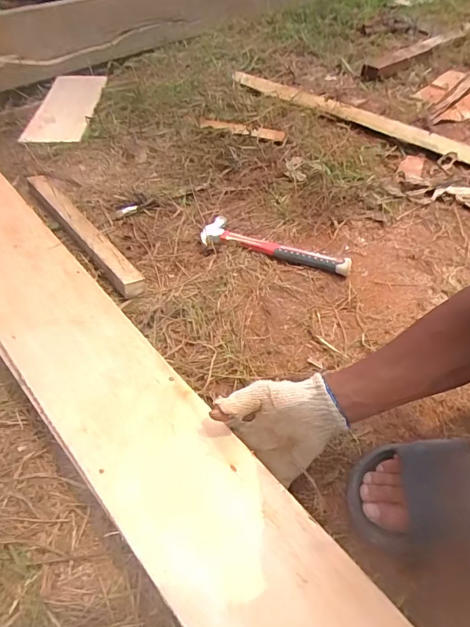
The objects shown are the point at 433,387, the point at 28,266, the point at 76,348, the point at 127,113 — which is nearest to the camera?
the point at 433,387

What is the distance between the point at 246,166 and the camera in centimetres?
92.4

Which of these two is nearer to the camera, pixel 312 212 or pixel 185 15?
pixel 312 212

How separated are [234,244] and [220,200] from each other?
0.172 metres

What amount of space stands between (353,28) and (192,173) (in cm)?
103.5

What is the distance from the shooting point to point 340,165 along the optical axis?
3.091 ft

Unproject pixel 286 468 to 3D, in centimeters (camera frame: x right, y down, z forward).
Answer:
(5.7, 17.2, 46.7)

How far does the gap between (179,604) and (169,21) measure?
135.7cm

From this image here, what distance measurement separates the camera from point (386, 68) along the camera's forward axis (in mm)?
1269

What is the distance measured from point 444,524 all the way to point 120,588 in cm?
34.6

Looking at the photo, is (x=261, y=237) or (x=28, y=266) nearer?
(x=28, y=266)

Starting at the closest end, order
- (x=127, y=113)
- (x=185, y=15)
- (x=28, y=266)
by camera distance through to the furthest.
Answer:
(x=28, y=266) < (x=127, y=113) < (x=185, y=15)

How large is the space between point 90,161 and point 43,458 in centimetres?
60.7

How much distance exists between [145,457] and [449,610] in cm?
34.8

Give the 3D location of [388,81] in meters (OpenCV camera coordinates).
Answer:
(0.453, -0.685, 1.244)

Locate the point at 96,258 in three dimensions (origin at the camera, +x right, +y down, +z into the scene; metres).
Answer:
(-0.222, -0.088, 0.676)

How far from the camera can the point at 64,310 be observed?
1.867 feet

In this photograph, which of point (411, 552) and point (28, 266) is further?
point (28, 266)

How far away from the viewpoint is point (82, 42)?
1.030m

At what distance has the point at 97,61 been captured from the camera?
3.675 feet

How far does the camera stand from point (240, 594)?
37.5 cm

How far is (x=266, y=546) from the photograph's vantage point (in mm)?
401

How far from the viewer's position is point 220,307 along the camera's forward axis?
0.644 metres
